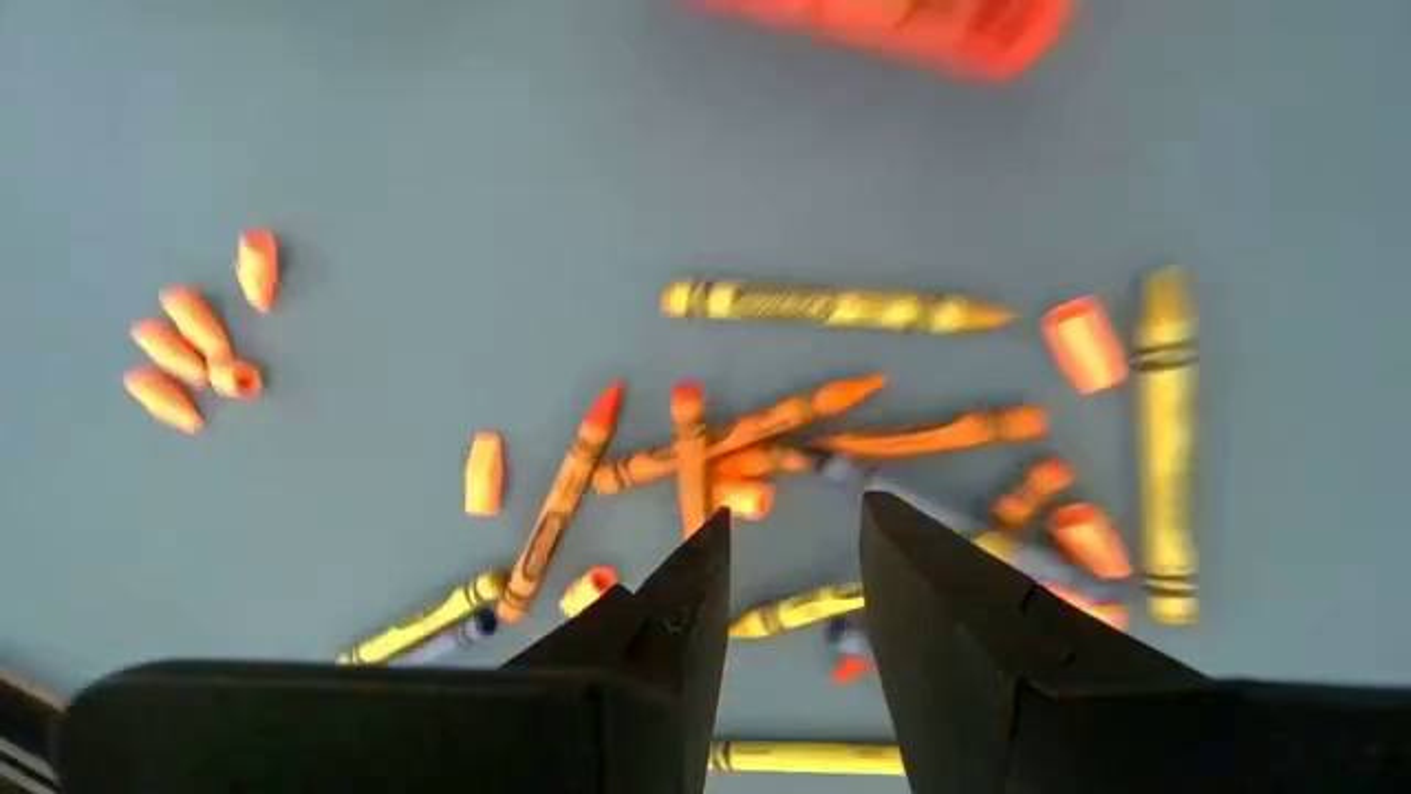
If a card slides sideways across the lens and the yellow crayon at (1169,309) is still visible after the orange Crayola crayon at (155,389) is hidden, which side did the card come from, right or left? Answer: left
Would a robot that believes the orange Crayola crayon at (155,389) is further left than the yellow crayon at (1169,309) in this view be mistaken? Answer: no
